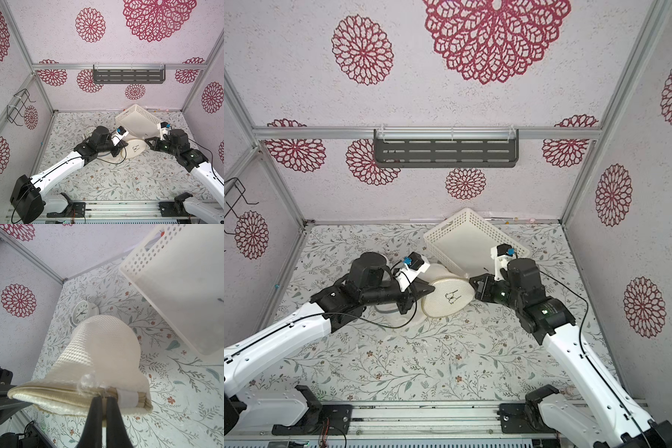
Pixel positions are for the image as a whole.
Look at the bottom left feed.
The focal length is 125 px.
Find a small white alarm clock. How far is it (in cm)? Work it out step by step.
Pixel: (81, 314)
Opposite edges: (69, 318), (95, 304)
Size in the image = sqrt((95 - 69)**2 + (318 - 304)**2) = 30 px
Physical size ~ 13.0 cm
Distance = focal length * physical size / size in the image = 125 * 13.0 / 30 = 54.2 cm
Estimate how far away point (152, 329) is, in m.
0.350
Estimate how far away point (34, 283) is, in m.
0.758
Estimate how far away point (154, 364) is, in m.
0.318
